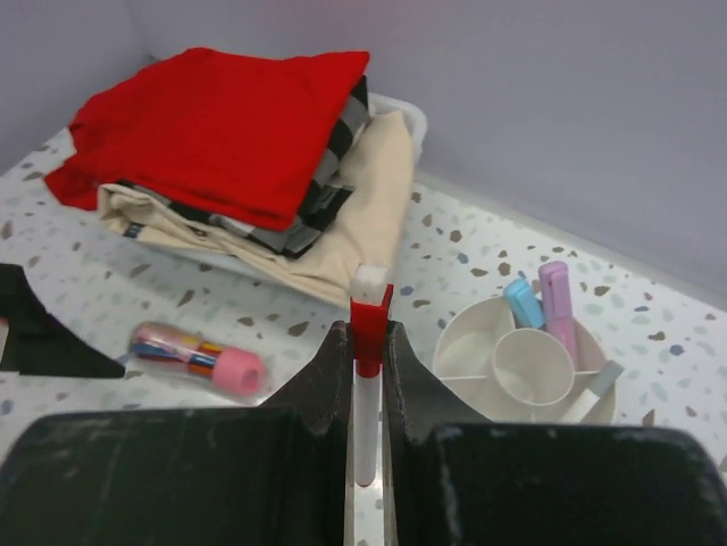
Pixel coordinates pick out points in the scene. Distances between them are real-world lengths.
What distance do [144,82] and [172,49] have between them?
0.782 feet

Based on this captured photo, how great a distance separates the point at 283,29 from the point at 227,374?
422 mm

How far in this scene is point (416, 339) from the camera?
1.575 ft

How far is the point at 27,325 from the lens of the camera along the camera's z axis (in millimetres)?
269

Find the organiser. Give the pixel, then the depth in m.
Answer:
(464, 341), 0.399 m

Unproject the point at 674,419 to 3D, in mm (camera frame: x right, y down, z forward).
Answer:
(298, 137, 436)

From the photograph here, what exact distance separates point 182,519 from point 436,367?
347mm

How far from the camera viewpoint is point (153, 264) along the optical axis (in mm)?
530

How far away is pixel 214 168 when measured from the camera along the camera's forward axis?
0.391 metres

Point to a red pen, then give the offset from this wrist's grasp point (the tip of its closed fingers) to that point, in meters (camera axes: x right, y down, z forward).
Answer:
[368, 305], offset (0.000, -0.010, -0.017)

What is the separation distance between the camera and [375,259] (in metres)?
0.379

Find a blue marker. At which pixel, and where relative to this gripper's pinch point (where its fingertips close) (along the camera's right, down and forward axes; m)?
(523,303), offset (0.129, 0.002, 0.228)

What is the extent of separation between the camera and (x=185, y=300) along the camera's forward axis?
1.658ft

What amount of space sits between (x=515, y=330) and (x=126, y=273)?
17.31 inches

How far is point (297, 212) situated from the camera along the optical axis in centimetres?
39.2

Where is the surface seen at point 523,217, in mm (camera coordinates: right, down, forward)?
(191, -79, 565)

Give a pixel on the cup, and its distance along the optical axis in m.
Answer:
(532, 366), 0.363 m

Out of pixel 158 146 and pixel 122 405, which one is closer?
pixel 158 146

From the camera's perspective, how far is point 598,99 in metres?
0.425

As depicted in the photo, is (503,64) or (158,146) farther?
(503,64)

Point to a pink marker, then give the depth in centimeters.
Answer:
(556, 291), 36.4 centimeters

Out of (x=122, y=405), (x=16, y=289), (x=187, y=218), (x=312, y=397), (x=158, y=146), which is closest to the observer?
(x=312, y=397)
